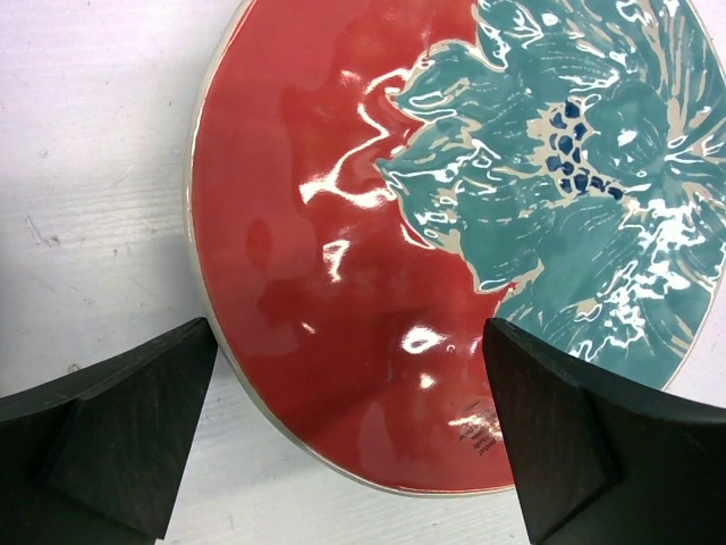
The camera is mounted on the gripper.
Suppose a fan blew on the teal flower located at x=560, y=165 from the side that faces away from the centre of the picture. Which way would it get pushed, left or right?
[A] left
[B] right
[A]
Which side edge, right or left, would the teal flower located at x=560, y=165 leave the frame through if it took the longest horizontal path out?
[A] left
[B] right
[A]
